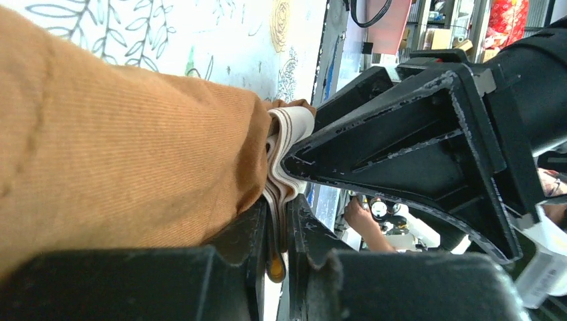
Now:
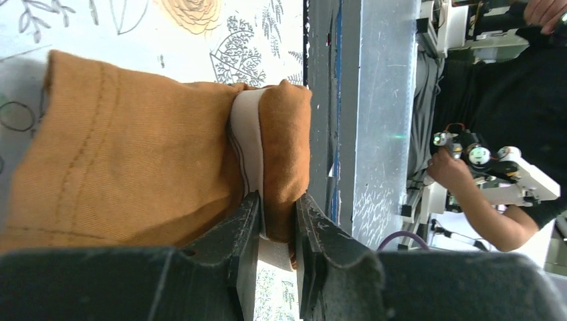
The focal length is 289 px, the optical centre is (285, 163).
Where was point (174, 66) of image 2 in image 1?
[263, 73]
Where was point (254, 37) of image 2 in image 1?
[297, 66]
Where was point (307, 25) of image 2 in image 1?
[318, 68]
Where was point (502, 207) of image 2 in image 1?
[402, 251]
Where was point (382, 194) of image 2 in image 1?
hidden
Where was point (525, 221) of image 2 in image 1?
hidden
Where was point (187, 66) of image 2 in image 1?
[268, 76]
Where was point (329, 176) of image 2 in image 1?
hidden
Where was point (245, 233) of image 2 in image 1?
on the gripper
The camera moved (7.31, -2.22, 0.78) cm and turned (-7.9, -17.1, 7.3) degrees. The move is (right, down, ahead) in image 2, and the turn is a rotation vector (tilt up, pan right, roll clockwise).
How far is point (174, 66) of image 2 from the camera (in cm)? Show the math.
Same point in image 1: (263, 73)
Lens distortion: small
Corrected for the turn = (263, 73) rotated by (7.9, 17.1, -7.3) degrees = (336, 23)
Shift in x = 336 - 174 = 162 px
Pixels from centre = 336 - 285 = 51 px
Depth = (focal length × move right - pixels from centre × move ahead) / shift = (289 × 7.31 - 51 × 0.78) / 162 = (2112.59 - 39.78) / 162 = 2072.81 / 162 = 12.8 cm
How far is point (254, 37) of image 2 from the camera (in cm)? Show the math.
Same point in image 1: (297, 66)
Lens distortion: small
Corrected for the turn = (297, 66) rotated by (7.9, 17.1, -7.3) degrees = (374, 5)
Shift in x = 374 - 254 = 120 px
Pixels from centre = 374 - 285 = 89 px
Depth = (focal length × move right - pixels from centre × move ahead) / shift = (289 × 7.31 - 89 × 0.78) / 120 = (2112.59 - 69.42) / 120 = 2043.17 / 120 = 17.0 cm
